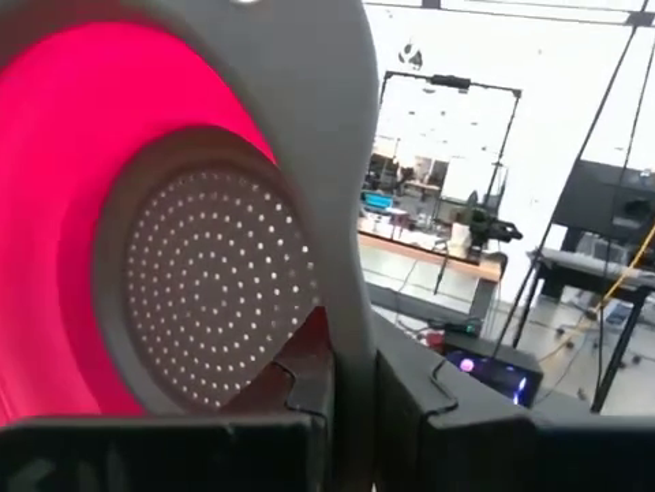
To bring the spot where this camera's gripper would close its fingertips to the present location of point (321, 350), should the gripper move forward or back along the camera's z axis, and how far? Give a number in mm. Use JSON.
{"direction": "back", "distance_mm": 31}

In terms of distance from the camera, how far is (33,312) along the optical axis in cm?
18.6

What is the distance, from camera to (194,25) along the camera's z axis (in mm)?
89

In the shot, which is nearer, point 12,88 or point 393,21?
point 12,88

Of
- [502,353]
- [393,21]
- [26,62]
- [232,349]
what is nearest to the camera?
[26,62]

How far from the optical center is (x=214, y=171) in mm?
166

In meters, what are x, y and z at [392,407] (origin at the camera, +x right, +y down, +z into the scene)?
(0.010, 0.026, 0.071)

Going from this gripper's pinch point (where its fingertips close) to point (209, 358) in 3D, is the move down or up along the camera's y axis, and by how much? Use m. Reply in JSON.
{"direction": "down", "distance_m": 0.026}

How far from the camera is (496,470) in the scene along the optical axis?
0.135 feet

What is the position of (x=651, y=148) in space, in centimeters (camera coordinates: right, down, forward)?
(228.0, -68.9, 325.8)

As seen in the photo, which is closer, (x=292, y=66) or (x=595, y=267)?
(x=292, y=66)

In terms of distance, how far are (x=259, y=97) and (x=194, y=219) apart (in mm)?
97

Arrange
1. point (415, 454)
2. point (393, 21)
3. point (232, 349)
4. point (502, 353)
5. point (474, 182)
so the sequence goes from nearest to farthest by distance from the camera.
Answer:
point (415, 454) < point (232, 349) < point (502, 353) < point (474, 182) < point (393, 21)

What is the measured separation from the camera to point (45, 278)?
18.9 cm

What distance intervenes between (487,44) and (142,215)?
388.7 centimetres

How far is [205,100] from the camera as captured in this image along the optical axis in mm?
148

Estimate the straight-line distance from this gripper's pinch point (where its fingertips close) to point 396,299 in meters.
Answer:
2.61

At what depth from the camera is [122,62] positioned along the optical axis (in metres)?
0.14

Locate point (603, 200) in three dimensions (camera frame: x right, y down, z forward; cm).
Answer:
(149.2, -24.8, 248.5)

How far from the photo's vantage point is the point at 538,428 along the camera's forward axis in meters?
0.04

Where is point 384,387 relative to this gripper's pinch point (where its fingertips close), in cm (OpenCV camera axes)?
(0.7, 0.4, -3.5)

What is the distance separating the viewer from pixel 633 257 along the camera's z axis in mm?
2362

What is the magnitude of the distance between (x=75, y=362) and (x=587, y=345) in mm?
3751

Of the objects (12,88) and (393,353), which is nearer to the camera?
(393,353)

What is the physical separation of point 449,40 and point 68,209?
3901 mm

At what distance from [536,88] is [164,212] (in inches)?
151.80
